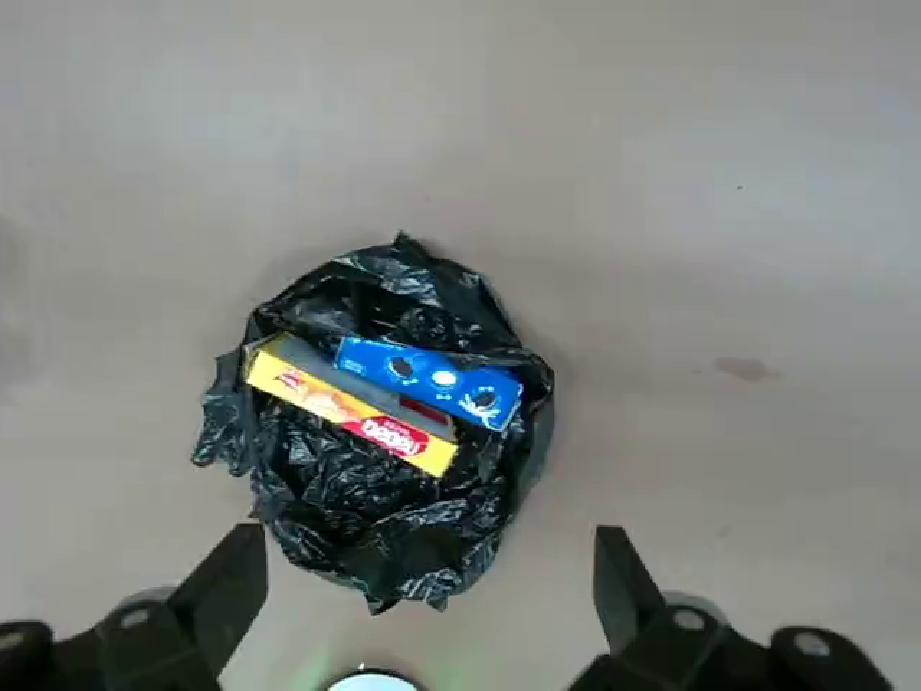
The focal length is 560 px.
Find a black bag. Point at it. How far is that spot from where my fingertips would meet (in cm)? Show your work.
Where the fingertips would meet: pixel (433, 534), depth ≈ 15.6 cm
Black bag: pixel (377, 527), depth ≈ 61.8 cm
Ahead = object depth − fingertip depth = 61.8 − 15.6 = 46.2 cm
Right of the fingertips ≈ -8.6 cm
Down from the fingertips ≈ 14.2 cm
Distance = √(ahead² + right² + down²) = √(46.2² + (-8.6)² + 14.2²) = 49.1 cm
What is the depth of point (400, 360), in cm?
52.4
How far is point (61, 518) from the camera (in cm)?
62.6
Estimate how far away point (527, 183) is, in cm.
54.2
